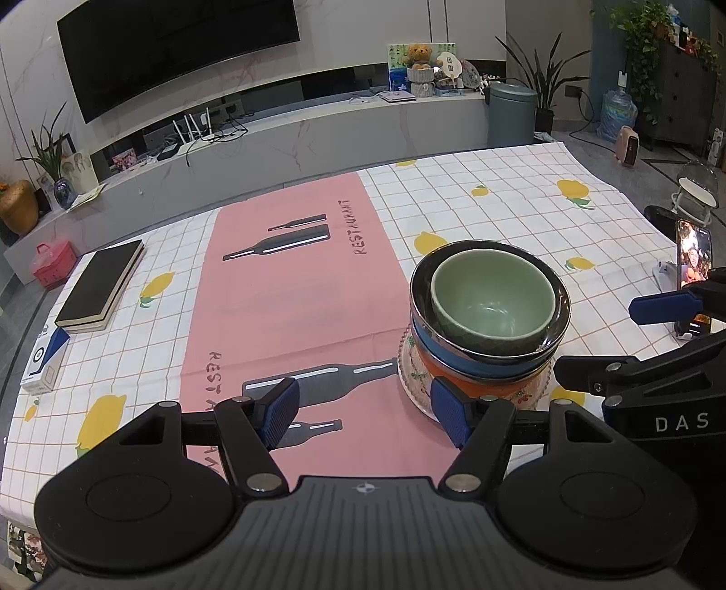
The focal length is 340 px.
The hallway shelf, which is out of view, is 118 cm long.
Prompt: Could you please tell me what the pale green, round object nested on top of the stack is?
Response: A bowl.

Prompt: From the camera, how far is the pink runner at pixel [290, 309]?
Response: roughly 41.6 cm

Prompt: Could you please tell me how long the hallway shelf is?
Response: 118 cm.

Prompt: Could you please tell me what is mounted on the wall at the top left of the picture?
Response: It is a large flat-screen television.

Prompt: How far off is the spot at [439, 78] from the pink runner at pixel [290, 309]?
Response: roughly 164.9 cm

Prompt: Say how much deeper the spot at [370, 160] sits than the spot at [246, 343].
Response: roughly 121.1 cm

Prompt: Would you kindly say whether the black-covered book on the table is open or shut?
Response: It is shut.

